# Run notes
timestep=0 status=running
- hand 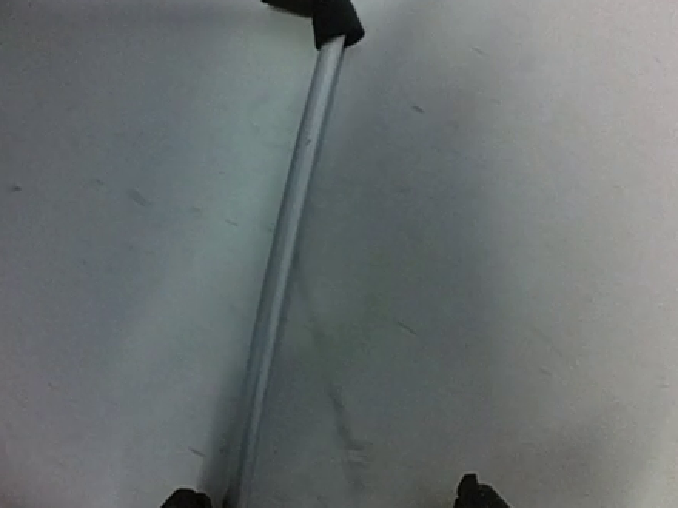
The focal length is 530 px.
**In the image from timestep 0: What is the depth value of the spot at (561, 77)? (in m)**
0.117m

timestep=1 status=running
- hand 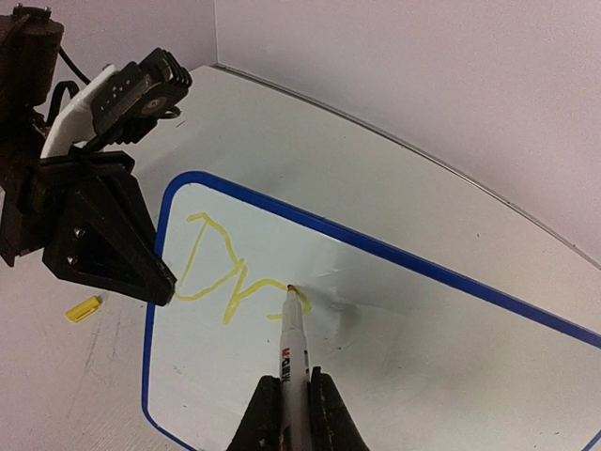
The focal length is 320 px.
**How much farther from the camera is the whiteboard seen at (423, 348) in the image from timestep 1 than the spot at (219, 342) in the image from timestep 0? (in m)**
0.032m

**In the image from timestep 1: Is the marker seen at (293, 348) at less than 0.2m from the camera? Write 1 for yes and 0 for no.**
1

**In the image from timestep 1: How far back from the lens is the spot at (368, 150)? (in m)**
0.491m

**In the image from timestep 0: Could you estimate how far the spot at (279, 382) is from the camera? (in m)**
0.102m

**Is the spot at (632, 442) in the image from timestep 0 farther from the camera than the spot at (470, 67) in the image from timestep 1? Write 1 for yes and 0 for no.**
0

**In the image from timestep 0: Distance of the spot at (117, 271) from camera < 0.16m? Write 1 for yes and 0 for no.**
1

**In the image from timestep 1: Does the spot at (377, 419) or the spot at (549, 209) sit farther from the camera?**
the spot at (549, 209)

